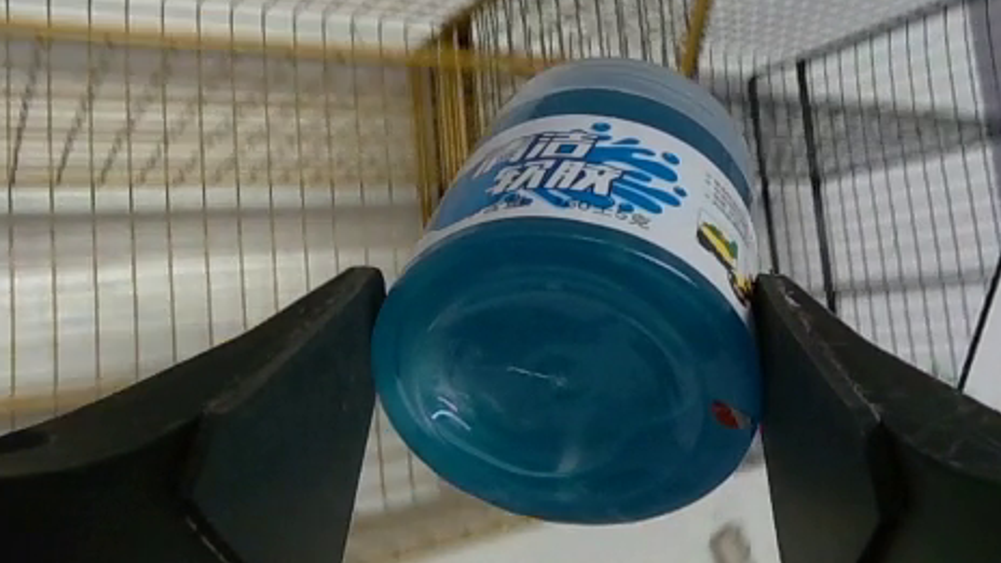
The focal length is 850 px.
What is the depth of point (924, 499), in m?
0.068
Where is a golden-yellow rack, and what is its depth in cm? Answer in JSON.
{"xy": [182, 39], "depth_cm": 37.4}
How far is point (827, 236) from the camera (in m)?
0.613
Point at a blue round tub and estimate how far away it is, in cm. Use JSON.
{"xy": [570, 318], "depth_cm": 12.6}
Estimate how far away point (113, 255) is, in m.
0.348
